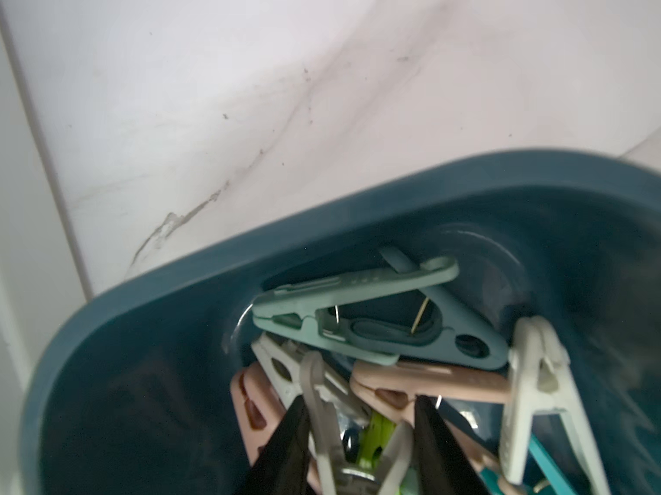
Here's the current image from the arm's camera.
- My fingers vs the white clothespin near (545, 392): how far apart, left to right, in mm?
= 63 right
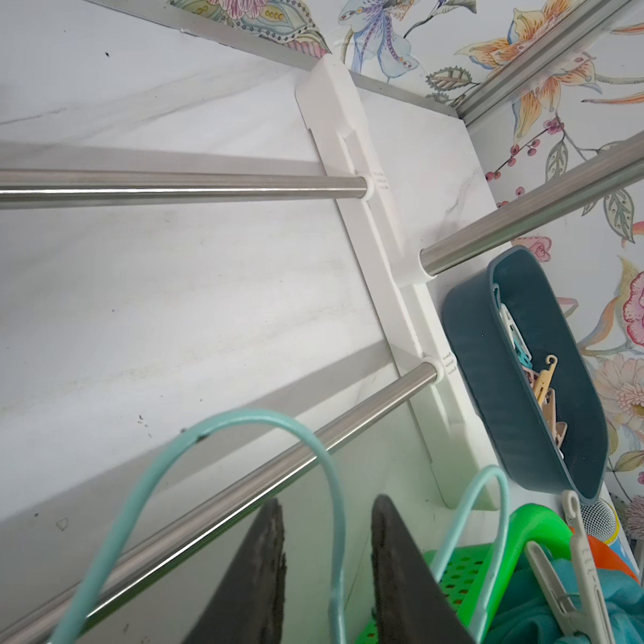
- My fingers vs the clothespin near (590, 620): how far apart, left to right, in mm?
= 121 right
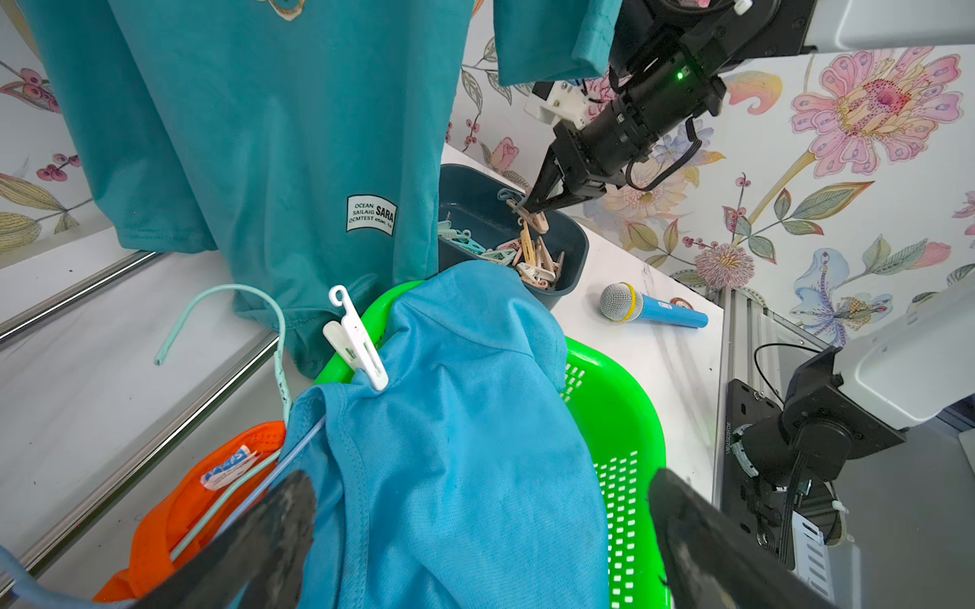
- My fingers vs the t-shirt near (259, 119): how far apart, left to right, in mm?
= 170 left
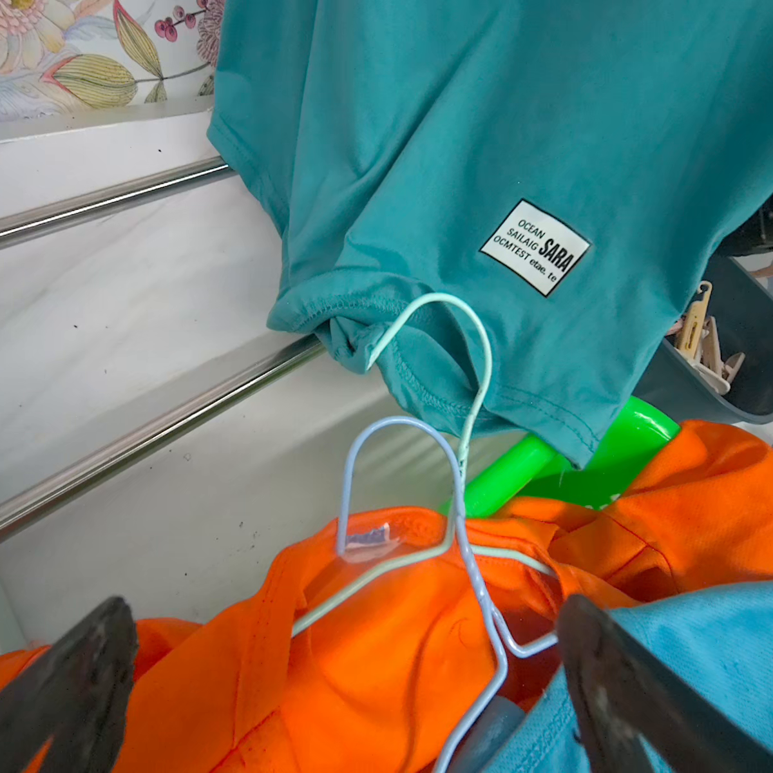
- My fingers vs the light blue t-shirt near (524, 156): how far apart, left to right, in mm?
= 87 right
